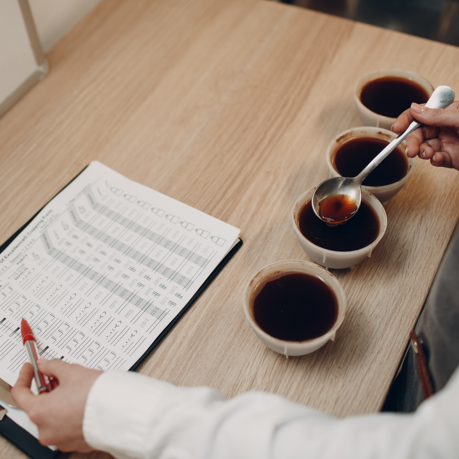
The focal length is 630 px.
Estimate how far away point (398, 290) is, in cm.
61.6
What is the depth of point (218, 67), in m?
0.828
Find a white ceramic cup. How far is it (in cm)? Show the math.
Position in the image: (276, 274)
Opposite edges: (263, 268), (323, 344)
Size in the image = sqrt((323 - 263)^2 + (344 - 268)^2) = 97 px
Real size: about 8.8 cm
Distance from the camera = focal length * real size / size in the image = 630 * 8.8 / 97 = 57.2 cm
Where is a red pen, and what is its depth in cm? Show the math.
Position in the image: (34, 358)
Opposite edges: (21, 320), (46, 391)
Size in the image = sqrt((46 - 21)^2 + (391 - 320)^2) = 75 px
Real size: about 6.9 cm
Distance from the camera = focal length * real size / size in the image = 630 * 6.9 / 75 = 58.0 cm
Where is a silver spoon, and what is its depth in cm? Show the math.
Position in the image: (355, 183)
Opposite edges: (319, 216), (451, 90)
Size in the image = sqrt((451 - 319)^2 + (216 - 90)^2) = 182 px
Real size: about 18.3 cm
Distance from the camera = focal length * real size / size in the image = 630 * 18.3 / 182 = 63.3 cm
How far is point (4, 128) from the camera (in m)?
0.788
